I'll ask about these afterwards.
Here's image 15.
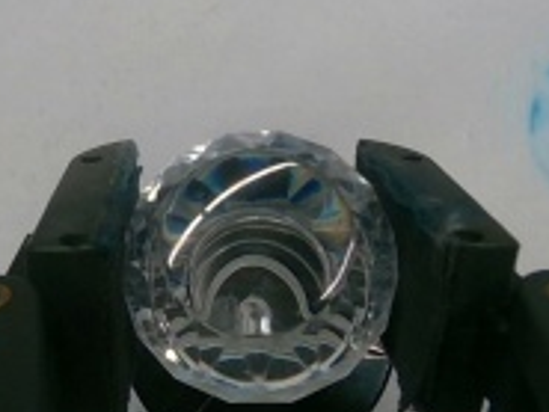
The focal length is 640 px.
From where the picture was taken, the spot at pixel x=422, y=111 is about 18.2 cm away.
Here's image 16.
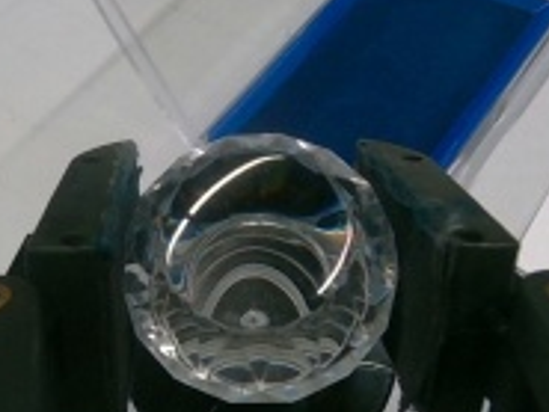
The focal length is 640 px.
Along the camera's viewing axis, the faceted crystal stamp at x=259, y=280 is 9.8 cm out.
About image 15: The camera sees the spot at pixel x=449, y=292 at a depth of 8.5 cm.
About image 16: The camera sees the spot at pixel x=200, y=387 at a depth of 9.0 cm.
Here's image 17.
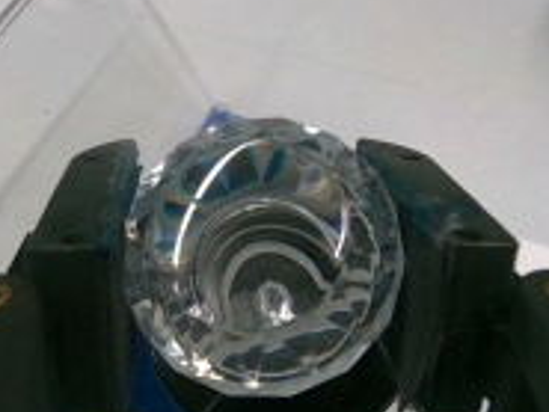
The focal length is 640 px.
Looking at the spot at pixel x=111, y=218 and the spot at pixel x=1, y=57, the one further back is the spot at pixel x=1, y=57.
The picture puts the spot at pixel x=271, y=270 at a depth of 9.7 cm.
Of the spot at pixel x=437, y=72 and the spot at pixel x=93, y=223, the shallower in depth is the spot at pixel x=93, y=223.
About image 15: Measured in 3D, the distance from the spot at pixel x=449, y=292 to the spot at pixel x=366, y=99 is 10.7 cm.
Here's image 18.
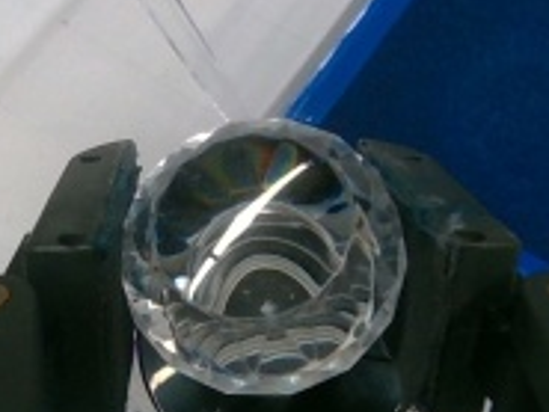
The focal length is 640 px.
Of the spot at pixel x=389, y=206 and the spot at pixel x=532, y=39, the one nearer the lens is the spot at pixel x=389, y=206.
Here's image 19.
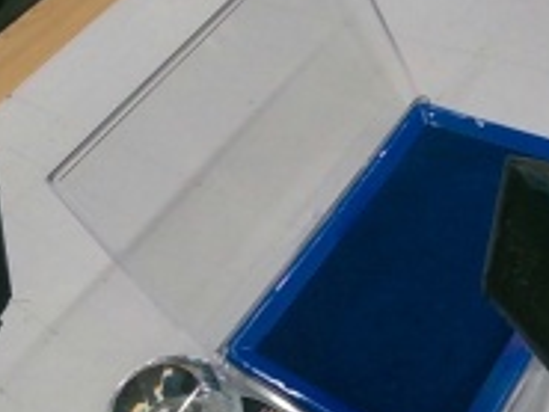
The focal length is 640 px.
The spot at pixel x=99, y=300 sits 25.7 cm from the camera.
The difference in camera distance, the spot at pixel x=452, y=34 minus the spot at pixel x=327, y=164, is 5.0 cm.
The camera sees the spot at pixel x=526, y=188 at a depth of 9.9 cm.
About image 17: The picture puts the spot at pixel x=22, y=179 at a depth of 19.5 cm.
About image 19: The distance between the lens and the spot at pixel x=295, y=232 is 25.8 cm.
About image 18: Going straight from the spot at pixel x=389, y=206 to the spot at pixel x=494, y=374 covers 2.8 cm.
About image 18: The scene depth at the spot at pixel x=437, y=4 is 15.9 cm.
